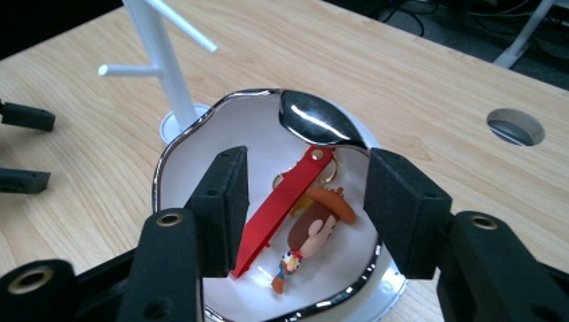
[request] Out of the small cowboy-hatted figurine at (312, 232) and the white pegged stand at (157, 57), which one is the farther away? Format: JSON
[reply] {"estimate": "white pegged stand"}
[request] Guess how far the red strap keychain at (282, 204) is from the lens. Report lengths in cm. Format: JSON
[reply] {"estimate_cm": 18.7}
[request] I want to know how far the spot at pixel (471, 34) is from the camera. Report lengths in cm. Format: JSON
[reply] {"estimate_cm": 142.7}
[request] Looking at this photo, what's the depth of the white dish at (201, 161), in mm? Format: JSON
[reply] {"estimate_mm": 192}
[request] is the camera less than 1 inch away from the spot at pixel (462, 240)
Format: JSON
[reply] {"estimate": false}
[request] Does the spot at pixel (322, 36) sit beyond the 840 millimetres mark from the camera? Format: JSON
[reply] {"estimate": false}
